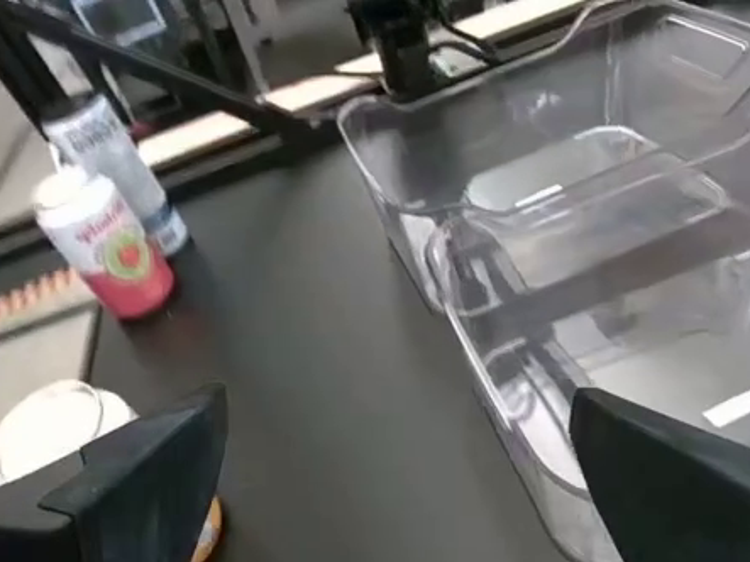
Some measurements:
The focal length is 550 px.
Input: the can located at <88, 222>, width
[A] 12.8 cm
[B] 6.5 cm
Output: [B]
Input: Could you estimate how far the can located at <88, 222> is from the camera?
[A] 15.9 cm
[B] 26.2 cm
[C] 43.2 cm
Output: [C]
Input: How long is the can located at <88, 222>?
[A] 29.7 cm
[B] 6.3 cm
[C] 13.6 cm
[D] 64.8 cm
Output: [C]
